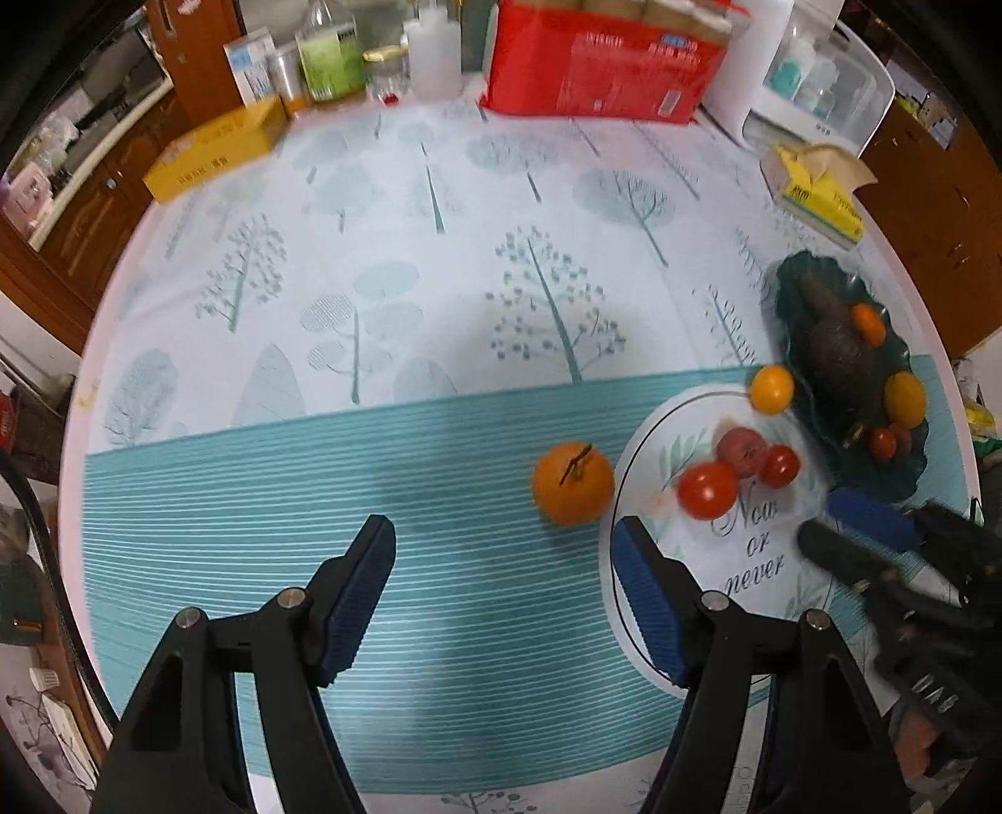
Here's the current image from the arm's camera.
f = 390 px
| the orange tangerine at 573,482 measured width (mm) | 39 |
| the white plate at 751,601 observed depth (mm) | 179 |
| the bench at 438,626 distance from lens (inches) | 7 |
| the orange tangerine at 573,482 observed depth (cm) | 17 |
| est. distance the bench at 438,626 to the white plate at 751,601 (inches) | 7 |
